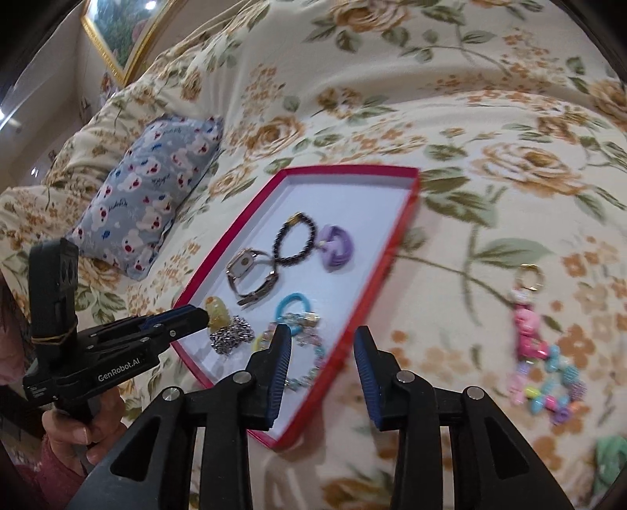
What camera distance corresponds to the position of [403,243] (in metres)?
0.216

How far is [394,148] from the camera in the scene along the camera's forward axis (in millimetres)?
321

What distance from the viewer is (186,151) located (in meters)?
0.575

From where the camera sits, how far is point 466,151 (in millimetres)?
246

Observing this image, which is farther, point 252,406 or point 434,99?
point 434,99

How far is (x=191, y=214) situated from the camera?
0.549 meters

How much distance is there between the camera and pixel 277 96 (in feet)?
1.536

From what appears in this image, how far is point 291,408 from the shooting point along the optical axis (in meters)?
0.162

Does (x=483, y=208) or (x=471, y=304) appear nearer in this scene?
(x=471, y=304)

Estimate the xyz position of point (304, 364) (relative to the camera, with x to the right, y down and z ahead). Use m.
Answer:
(-0.010, 0.075, 0.181)

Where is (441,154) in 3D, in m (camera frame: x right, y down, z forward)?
(0.165, -0.152, 0.265)

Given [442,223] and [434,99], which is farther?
[434,99]

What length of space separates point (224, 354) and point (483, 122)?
0.481 m

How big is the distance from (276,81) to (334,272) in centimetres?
51.6

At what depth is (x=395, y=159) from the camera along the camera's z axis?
0.304 m

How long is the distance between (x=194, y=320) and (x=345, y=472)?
16.8 centimetres

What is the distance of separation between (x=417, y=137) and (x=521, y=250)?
0.249m

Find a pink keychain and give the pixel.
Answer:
(540, 345)
